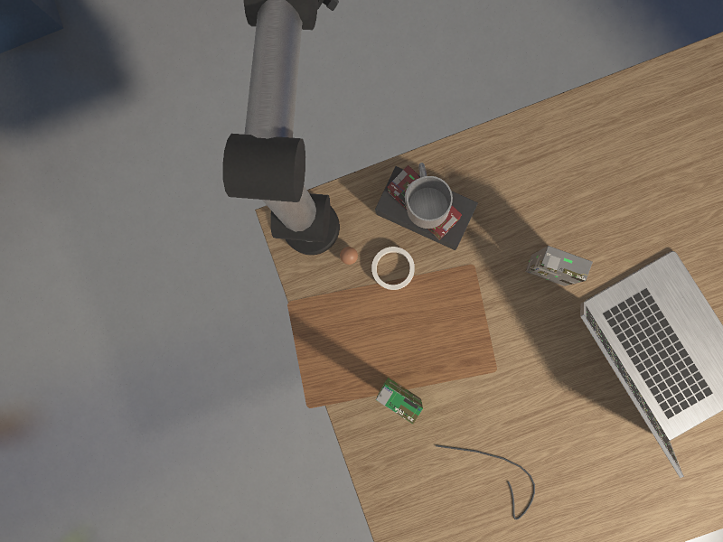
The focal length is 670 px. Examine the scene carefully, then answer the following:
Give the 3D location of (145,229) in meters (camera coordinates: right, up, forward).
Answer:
(-0.815, 0.155, 2.528)

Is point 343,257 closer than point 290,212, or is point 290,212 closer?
point 290,212

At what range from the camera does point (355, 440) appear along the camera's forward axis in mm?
1503

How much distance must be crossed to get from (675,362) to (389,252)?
0.666 meters

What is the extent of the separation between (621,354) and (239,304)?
1439mm

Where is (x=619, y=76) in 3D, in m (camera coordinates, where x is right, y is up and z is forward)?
(0.587, 0.443, 1.527)

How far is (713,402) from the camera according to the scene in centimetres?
144.6

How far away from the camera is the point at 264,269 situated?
2.485 m

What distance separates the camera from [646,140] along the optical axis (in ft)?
4.960

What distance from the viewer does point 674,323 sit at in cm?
146.4

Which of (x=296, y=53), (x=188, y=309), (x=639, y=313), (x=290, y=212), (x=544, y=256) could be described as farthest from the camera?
(x=188, y=309)

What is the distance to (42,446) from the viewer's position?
2490 millimetres

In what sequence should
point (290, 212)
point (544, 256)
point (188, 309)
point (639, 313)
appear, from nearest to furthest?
point (290, 212) → point (544, 256) → point (639, 313) → point (188, 309)

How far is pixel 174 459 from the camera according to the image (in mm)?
2452

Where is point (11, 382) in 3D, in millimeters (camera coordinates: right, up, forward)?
(-1312, -418, 2517)

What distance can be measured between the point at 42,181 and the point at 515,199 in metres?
1.899

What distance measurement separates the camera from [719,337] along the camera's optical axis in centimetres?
145.6

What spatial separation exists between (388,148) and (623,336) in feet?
4.178

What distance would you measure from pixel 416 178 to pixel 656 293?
58.9 centimetres

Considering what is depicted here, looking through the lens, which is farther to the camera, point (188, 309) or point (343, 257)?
point (188, 309)

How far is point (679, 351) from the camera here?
57.41 inches

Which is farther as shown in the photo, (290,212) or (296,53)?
(290,212)

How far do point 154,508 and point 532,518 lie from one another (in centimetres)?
152.5
